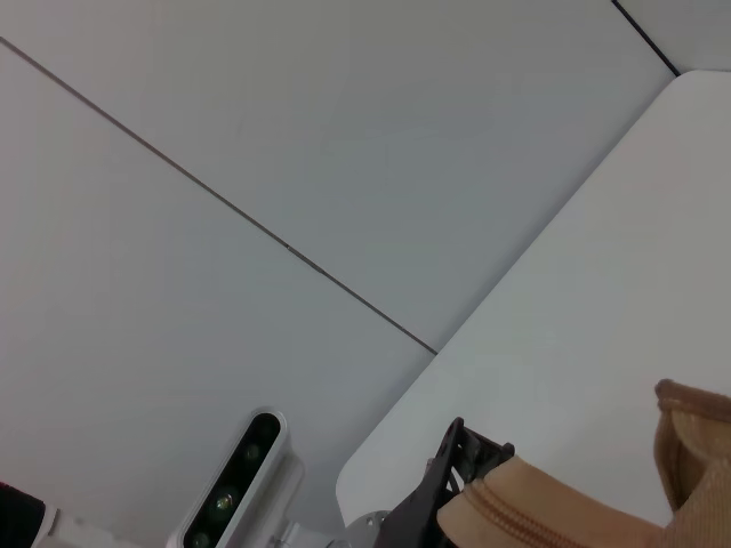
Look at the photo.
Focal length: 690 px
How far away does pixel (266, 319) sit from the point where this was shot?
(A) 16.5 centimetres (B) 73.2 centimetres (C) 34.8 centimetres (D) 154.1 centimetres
(B) 73.2 centimetres

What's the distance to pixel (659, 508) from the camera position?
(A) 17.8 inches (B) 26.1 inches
(A) 17.8 inches

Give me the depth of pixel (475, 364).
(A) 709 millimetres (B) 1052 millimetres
(A) 709 millimetres

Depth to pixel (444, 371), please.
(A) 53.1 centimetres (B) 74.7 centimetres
(B) 74.7 centimetres

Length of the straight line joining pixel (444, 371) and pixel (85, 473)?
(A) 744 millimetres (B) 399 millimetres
(B) 399 millimetres

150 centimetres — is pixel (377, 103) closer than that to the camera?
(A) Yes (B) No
(A) Yes

